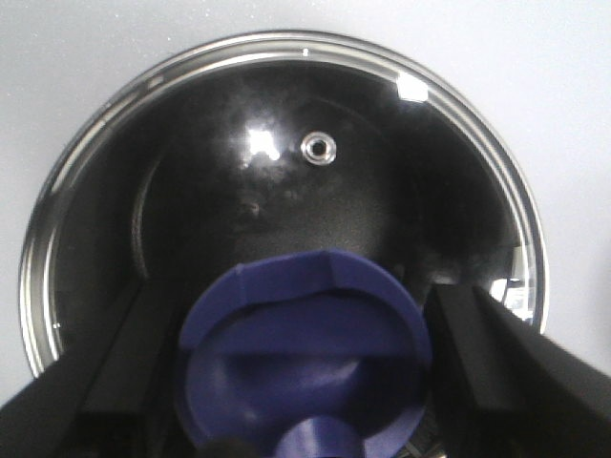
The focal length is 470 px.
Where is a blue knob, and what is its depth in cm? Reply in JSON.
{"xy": [305, 328], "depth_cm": 9.7}
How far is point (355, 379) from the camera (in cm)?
9.8
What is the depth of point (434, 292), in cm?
10.5
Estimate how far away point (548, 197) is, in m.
0.26
